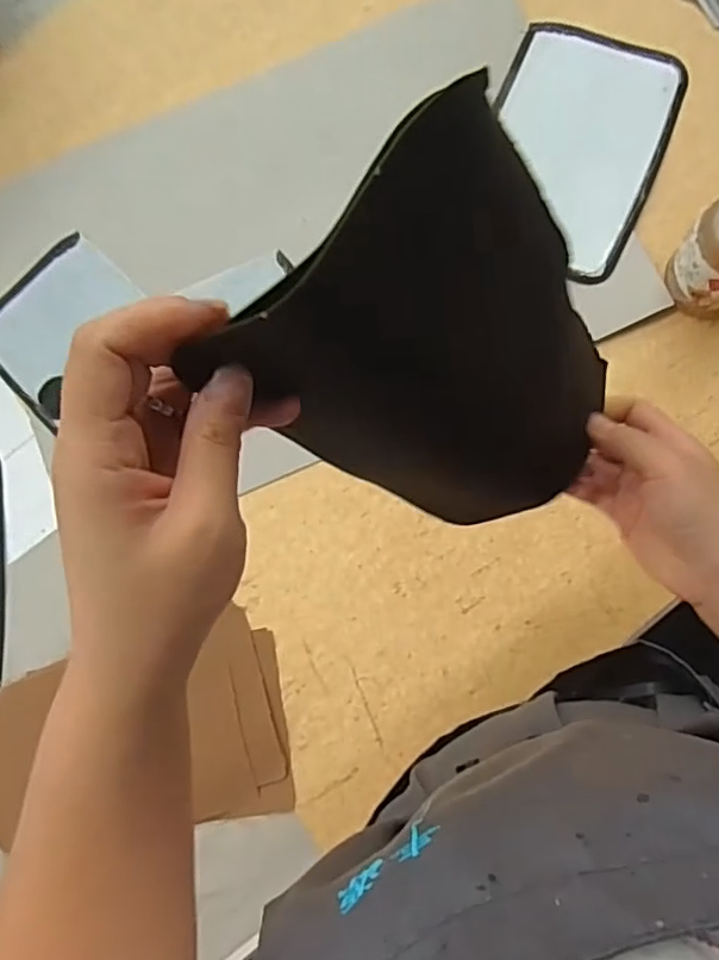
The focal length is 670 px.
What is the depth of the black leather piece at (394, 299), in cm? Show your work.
Endpoints: (486, 68), (178, 379)
Physical size: about 19.3 cm
Size in the image = sqrt((486 - 178)^2 + (379 - 68)^2) = 438 px
Depth = focal length * physical size / size in the image = 670 * 19.3 / 438 = 29.5 cm
